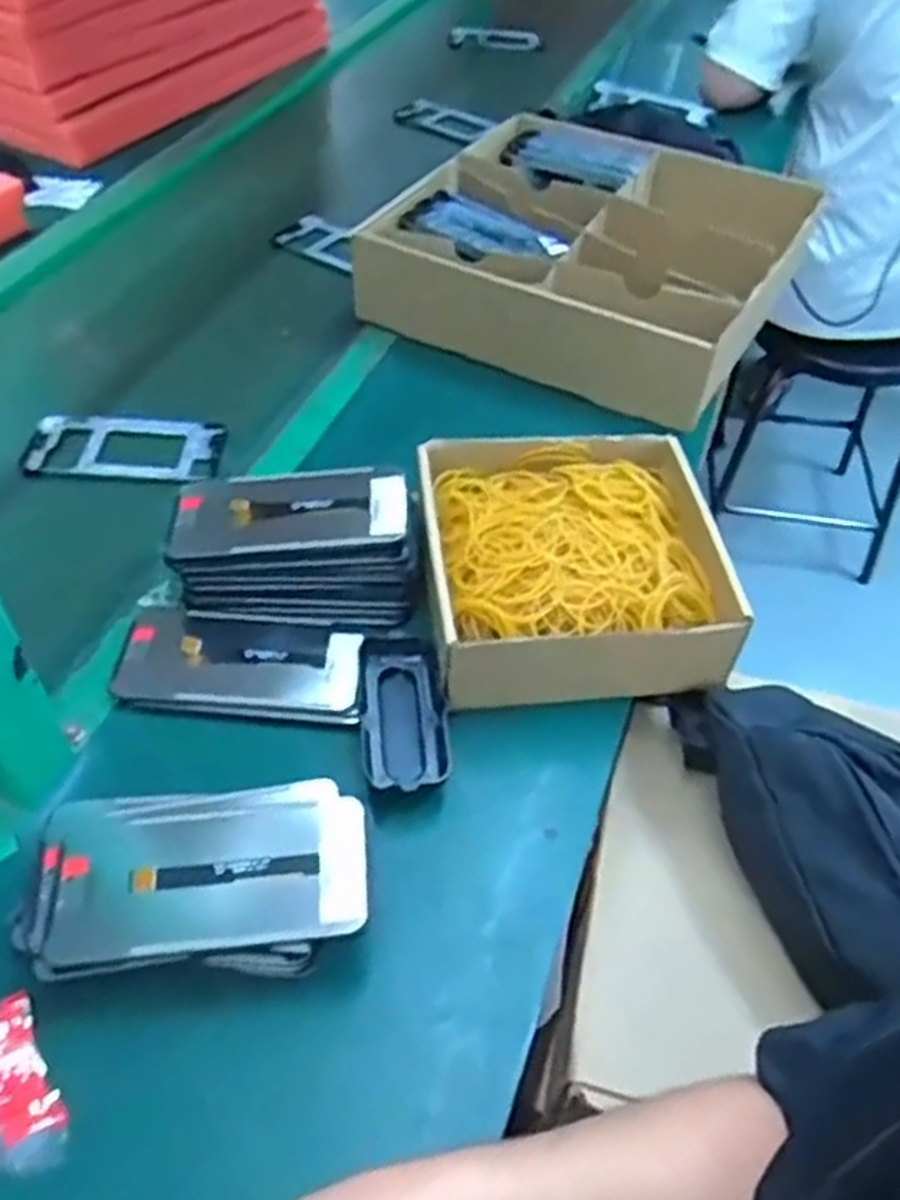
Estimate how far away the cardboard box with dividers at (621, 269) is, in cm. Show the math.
Edges: (370, 215), (747, 347)
True span: about 39.5 cm
Span in pixels = sqrt((747 - 370)^2 + (347 - 215)^2) = 399 px
Focal length: about 920 px
Distance = focal length * true span / span in pixels = 920 * 39.5 / 399 = 91.1 cm
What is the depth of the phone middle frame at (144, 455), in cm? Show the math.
Edges: (27, 445), (222, 452)
True span: about 16.6 cm
Span in pixels = sqrt((222 - 27)^2 + (452 - 445)^2) = 195 px
Distance = focal length * true span / span in pixels = 920 * 16.6 / 195 = 78.3 cm
